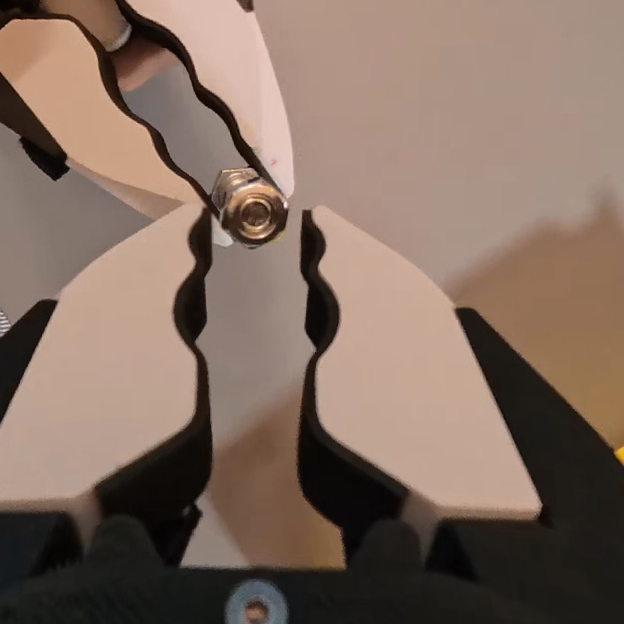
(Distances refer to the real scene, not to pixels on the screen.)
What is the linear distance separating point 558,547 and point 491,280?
0.269 meters

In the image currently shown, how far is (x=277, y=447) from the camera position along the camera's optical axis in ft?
1.062

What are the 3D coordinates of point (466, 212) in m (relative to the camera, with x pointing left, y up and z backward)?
(-0.085, 0.059, -0.309)

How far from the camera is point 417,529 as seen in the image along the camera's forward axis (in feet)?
0.227

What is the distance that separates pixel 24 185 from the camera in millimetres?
262

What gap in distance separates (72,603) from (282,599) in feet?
0.066

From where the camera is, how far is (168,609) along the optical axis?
0.176ft

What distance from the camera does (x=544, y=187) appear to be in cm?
31.4

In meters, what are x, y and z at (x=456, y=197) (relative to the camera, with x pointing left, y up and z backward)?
(-0.079, 0.067, -0.306)

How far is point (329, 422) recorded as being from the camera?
0.078 metres

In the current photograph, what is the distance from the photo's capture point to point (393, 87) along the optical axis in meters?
0.285

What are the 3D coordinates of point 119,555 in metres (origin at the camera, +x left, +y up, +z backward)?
(0.021, -0.026, -0.060)

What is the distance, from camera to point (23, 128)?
5.61 inches

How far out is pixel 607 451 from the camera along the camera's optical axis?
0.257 ft
